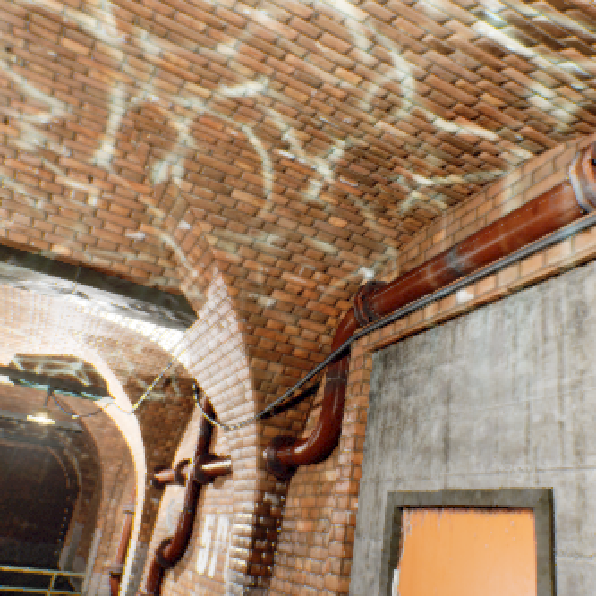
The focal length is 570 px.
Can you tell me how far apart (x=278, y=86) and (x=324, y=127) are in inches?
15.2

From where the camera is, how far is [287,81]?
3024mm

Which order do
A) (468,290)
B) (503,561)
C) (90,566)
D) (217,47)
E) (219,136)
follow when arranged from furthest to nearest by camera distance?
1. (90,566)
2. (219,136)
3. (468,290)
4. (217,47)
5. (503,561)

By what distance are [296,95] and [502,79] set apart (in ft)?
3.57

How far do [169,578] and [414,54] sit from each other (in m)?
7.26

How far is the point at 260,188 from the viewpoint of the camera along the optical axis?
3923 millimetres

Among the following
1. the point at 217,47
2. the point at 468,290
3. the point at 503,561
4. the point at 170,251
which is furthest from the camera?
the point at 170,251

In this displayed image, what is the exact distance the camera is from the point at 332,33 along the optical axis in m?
2.63

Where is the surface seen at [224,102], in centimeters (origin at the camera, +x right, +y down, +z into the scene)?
(-40, -110, 327)

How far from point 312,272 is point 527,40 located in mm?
2584

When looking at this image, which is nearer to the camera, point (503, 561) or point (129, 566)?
point (503, 561)

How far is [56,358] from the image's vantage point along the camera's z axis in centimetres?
878

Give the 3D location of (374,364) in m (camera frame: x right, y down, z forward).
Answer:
(0.56, 0.47, 4.06)

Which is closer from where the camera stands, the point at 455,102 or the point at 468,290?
the point at 455,102

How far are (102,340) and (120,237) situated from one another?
151 inches

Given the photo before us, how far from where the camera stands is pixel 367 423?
12.8 ft

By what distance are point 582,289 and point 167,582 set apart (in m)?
7.03

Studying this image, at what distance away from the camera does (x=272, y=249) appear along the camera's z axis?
435 centimetres

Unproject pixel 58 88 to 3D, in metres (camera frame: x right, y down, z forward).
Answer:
(-1.36, -1.20, 3.39)

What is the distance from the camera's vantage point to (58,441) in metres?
18.2

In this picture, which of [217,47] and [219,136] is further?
[219,136]

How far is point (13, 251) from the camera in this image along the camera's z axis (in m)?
4.76

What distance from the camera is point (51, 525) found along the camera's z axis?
21.7m
